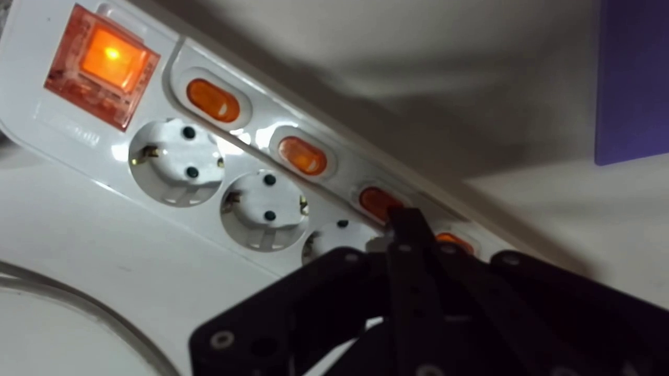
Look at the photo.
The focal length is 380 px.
| the large end switch at pixel column 112, row 57 compared to the spot at column 603, row 152, nearer | the large end switch at pixel column 112, row 57 |
| camera range to the mid-row orange switch at pixel column 378, row 201 | 0.18 metres |
| depth reading for the spot at column 199, row 174 | 0.18 metres |
| the spot at column 411, row 64 ↔ the large end switch at pixel column 112, row 57 distance | 0.13 metres |
| camera depth of the spot at column 142, row 137 | 0.17 metres |
| the spot at column 196, row 163 vs the spot at column 91, row 188 nearer | the spot at column 196, row 163 |
| camera-to-spot at column 499, row 92 distance | 0.19 metres |
